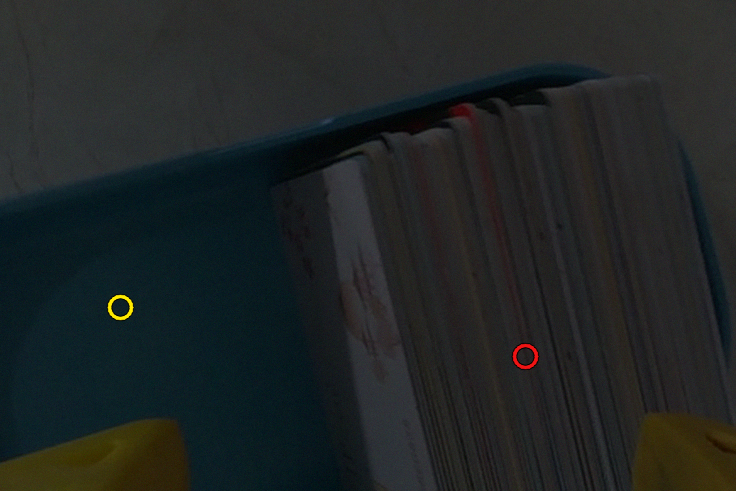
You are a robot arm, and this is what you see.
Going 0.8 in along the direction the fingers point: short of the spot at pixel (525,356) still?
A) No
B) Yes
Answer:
B) Yes
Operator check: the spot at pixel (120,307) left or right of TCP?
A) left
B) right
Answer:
A) left
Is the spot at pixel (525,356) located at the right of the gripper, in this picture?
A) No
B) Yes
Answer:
B) Yes
